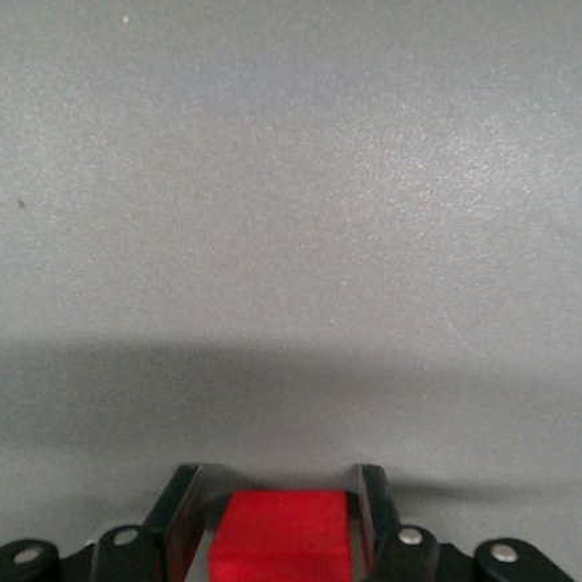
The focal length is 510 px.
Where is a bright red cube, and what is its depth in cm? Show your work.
Location: (279, 554)
Endpoints: (208, 562), (353, 562)
Size in the image = 353 − 208 = 145 px
Real size ≈ 3.5 cm
Distance from the camera = focal length × real size / size in the image = 510 × 3.5 / 145 = 12.3 cm
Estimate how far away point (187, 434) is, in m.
0.157
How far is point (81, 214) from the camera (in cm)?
15.3
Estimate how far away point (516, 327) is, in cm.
15.2
